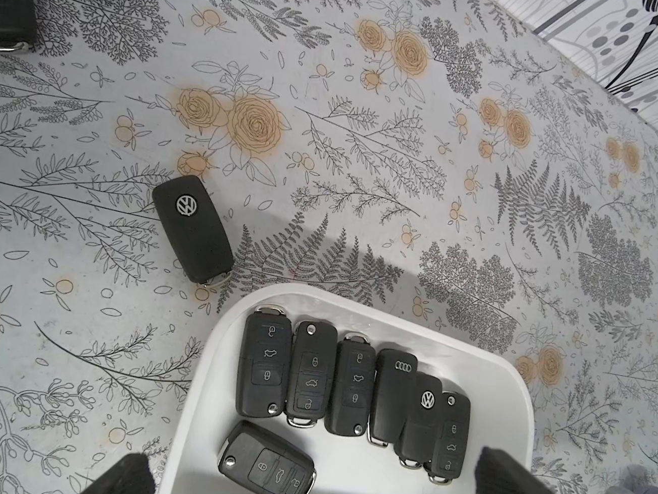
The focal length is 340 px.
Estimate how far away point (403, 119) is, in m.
0.31
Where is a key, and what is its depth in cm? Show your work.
Pixel: (260, 461)
Edge pixels: (223, 443), (311, 487)
Size in the image = sqrt((311 - 223)^2 + (487 - 443)^2) = 98 px
True size ≈ 6.9 cm
Depth = focal length * true size / size in the image = 340 * 6.9 / 98 = 23.9 cm
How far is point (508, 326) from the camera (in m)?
0.34
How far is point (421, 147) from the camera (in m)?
0.32
